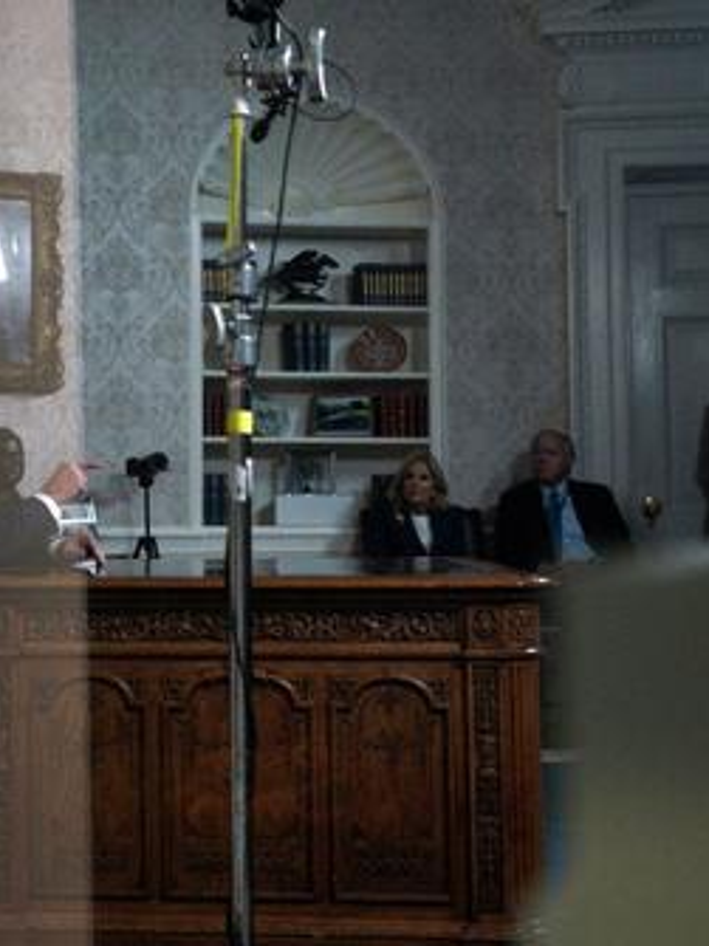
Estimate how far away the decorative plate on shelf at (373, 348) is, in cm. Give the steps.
Opposite edges: (346, 350), (409, 349)
Physical size ≈ 27.0 cm
Size in pixels = sqrt((409 - 346)^2 + (350 - 349)^2) = 63 px
Focal length ≈ 1540 px
Distance from the camera = focal length * physical size / size in pixels = 1540 * 27.0 / 63 = 660.0 cm
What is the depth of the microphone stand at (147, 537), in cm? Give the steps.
Opposite edges: (146, 478), (146, 561)
Physical size ≈ 32.8 cm
Size in pixels = 561 - 478 = 83 px
Distance from the camera = focal length * physical size / size in pixels = 1540 * 32.8 / 83 = 608.6 cm
